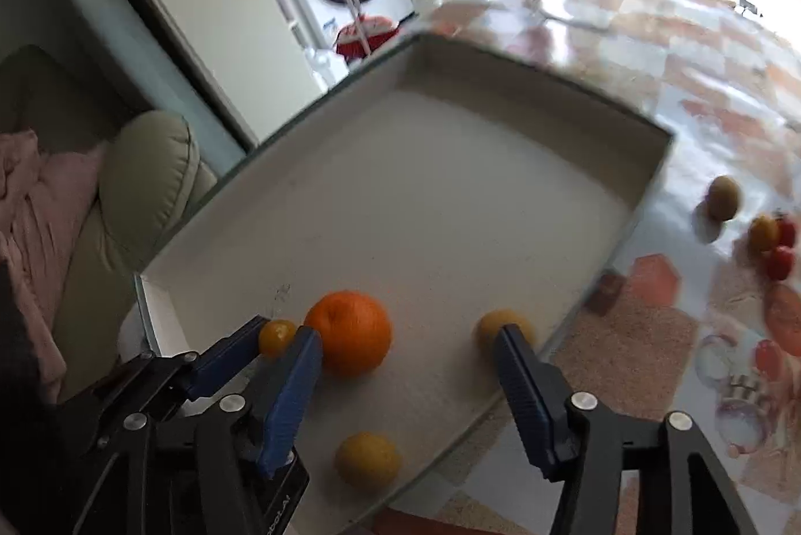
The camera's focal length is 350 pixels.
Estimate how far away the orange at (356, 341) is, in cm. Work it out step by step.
Real size: about 3.8 cm
Opposite edges: (333, 291), (371, 371)
Size in the image = sqrt((371 - 333)^2 + (371 - 291)^2) = 89 px
Distance from the camera = focal length * real size / size in the image = 350 * 3.8 / 89 = 14.9 cm
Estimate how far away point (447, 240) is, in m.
0.185
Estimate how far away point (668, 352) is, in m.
0.128
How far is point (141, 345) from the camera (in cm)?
20.4
